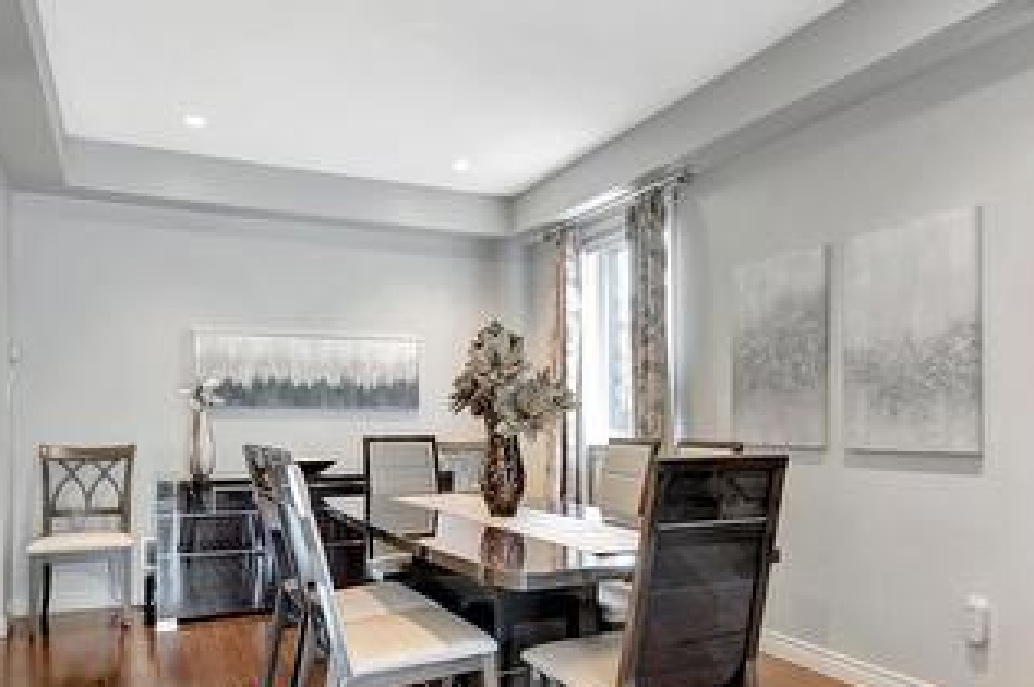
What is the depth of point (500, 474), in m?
3.105
